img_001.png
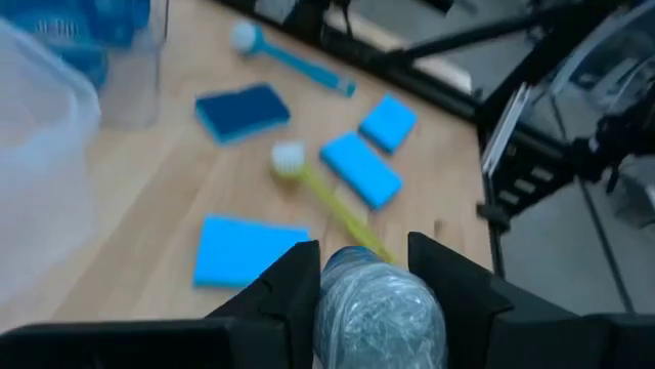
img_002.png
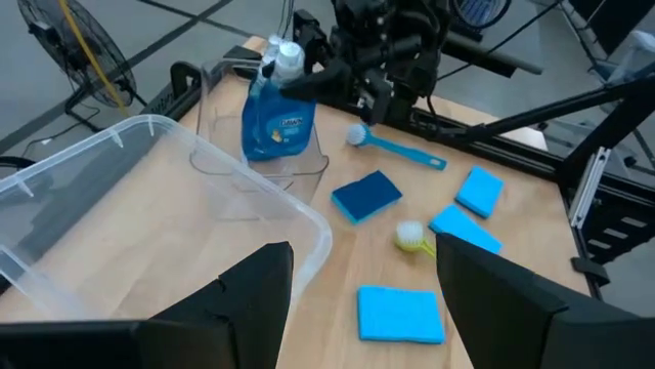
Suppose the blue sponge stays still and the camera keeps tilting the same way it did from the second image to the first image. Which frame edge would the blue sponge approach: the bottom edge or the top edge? the top edge
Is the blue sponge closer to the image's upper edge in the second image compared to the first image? no
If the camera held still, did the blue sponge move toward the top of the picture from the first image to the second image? no
